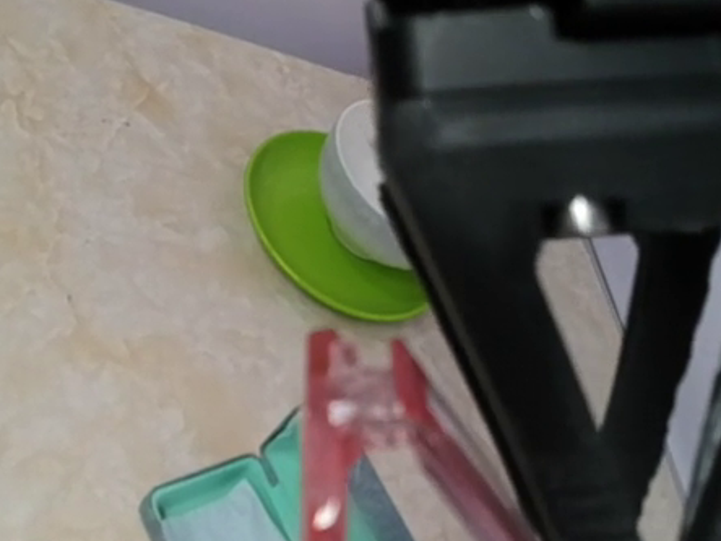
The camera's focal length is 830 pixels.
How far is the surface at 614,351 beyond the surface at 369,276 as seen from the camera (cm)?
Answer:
11.8 cm.
